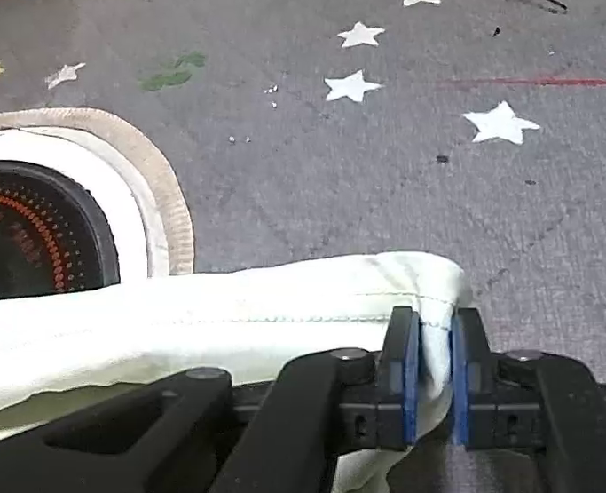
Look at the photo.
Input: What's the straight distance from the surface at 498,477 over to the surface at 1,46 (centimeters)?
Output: 41.6
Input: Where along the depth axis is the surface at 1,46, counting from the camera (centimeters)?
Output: 41.1
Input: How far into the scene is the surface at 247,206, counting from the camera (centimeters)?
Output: 24.9
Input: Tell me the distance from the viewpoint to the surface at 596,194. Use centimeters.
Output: 21.3
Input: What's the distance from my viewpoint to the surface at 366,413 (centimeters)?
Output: 9.0
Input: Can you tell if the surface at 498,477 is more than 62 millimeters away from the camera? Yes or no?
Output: Yes.
